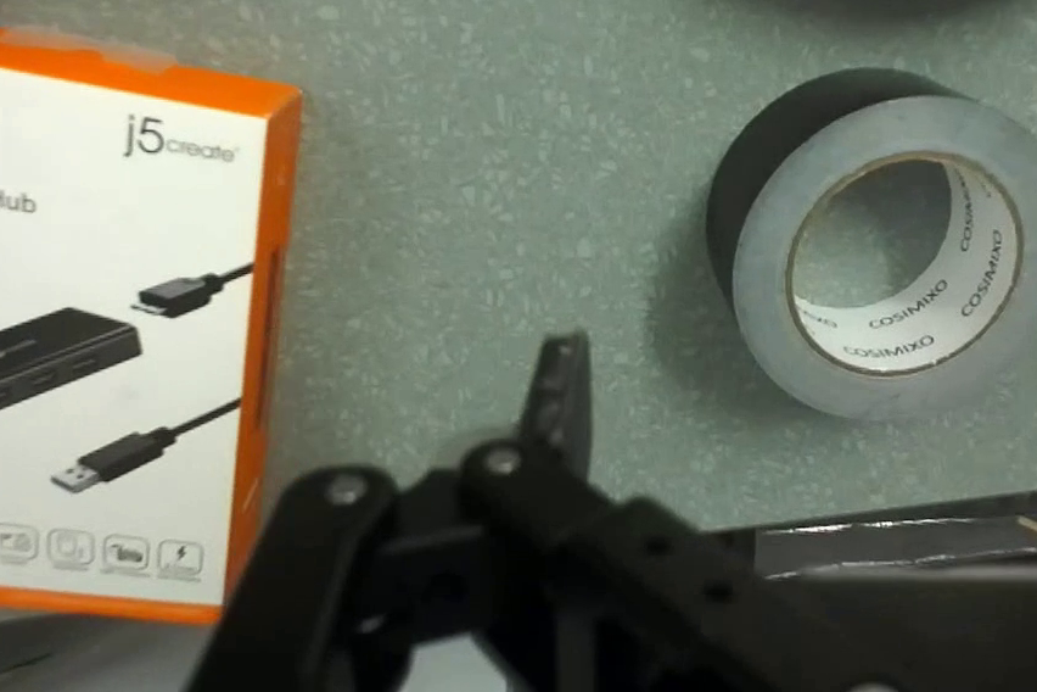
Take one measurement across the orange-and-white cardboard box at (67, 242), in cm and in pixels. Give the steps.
Physical size ≈ 19.9 cm
Endpoints: (34, 608), (86, 40)
Apparent size = √((86 − 34)² + (608 − 40)²) = 570 px
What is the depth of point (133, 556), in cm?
31.5
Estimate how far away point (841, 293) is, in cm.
36.0
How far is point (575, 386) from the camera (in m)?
0.140
